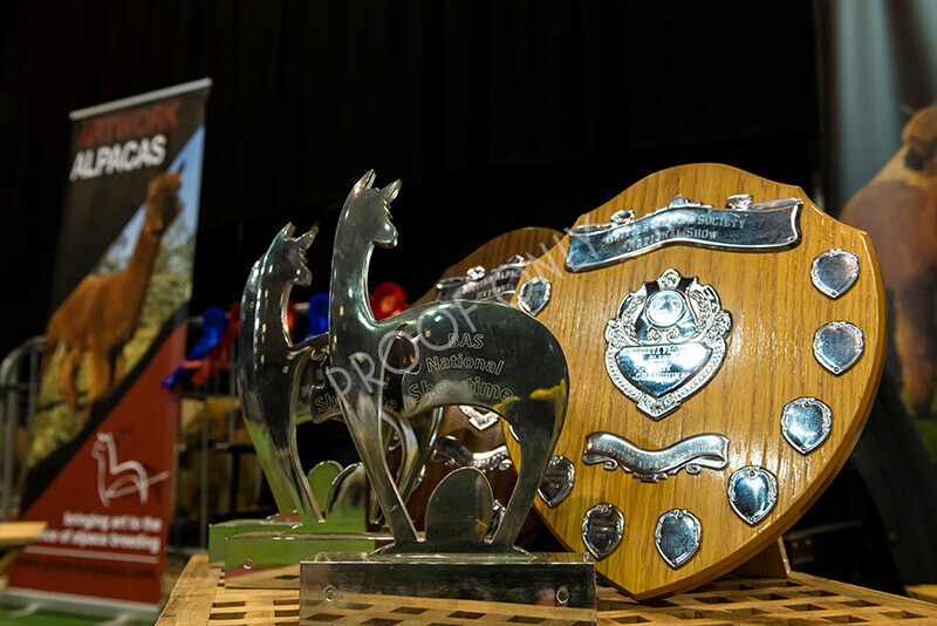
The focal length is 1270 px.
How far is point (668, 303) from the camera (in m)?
1.074
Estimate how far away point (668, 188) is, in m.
1.126
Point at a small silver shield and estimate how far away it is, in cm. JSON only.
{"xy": [667, 342], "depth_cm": 106.6}
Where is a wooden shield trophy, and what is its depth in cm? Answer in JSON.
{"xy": [703, 372], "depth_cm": 103.8}
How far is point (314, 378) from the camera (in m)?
1.120
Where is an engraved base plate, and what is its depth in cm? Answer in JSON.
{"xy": [450, 582], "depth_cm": 91.1}
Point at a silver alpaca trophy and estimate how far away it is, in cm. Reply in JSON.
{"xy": [430, 383], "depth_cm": 96.0}
